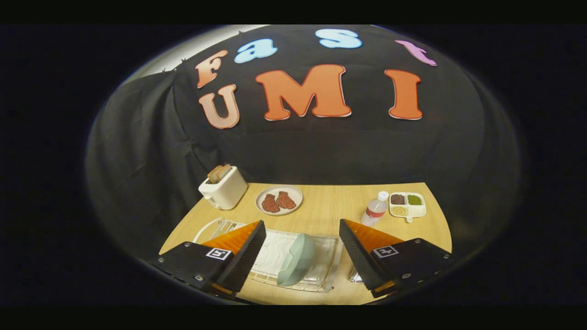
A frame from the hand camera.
Q: What distance separates pixel x=318, y=224 from the camera? Reply in plain English.
A: It's roughly 47.6 cm from the lens.
Q: between pixel x=336, y=156 and pixel x=272, y=224 which is further from camera
Reply in plain English.
A: Looks like pixel x=336, y=156.
Q: Please give distance of pixel x=281, y=116 from pixel x=272, y=224. Reply in plain English.
A: Around 46.8 cm.
Q: What distance is pixel x=333, y=170 from the camera at? Reply in plain English.
A: Depth: 64.1 cm.
